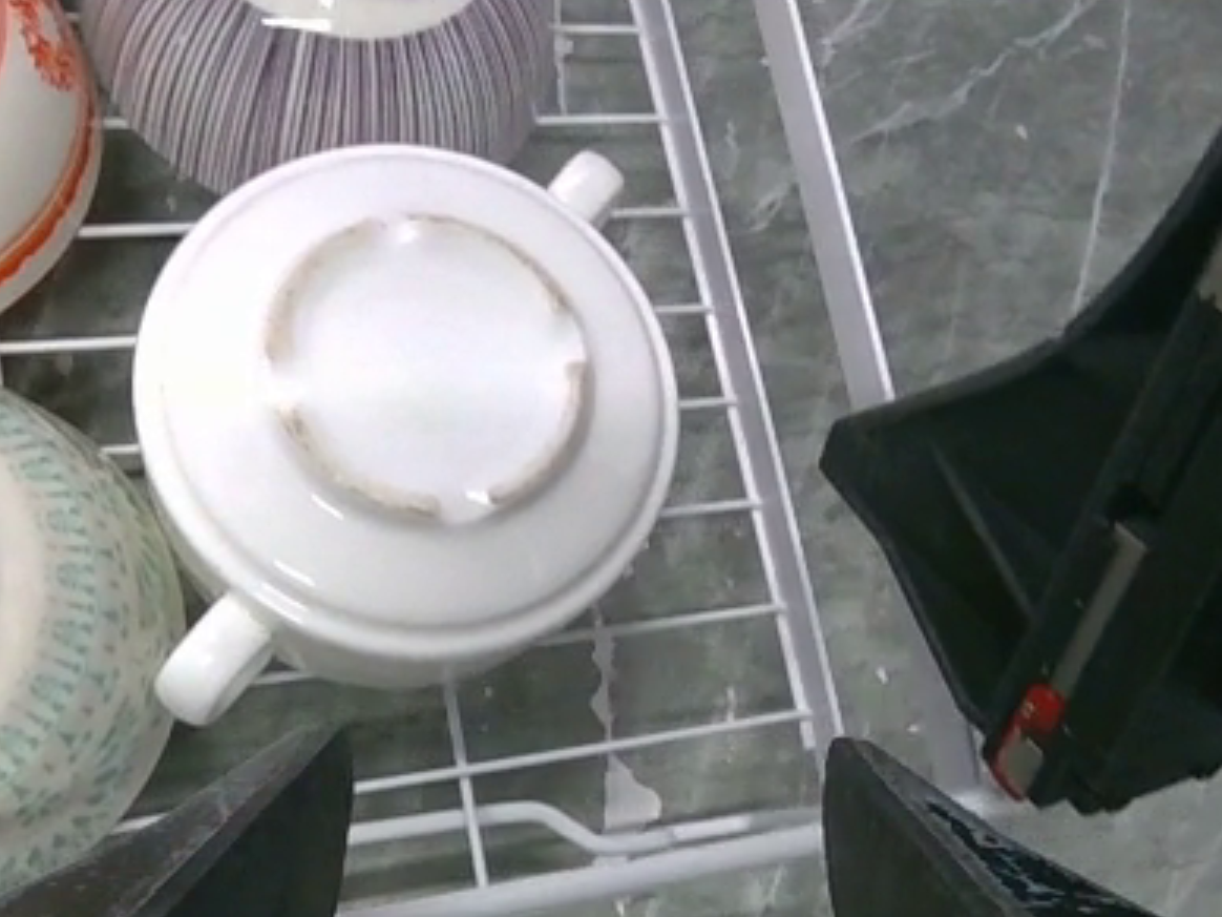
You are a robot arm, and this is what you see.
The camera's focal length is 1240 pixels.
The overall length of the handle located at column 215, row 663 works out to 22mm.
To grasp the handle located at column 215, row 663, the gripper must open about 14mm.
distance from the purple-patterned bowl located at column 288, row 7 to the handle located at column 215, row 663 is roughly 135mm
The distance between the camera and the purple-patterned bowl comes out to 249mm.
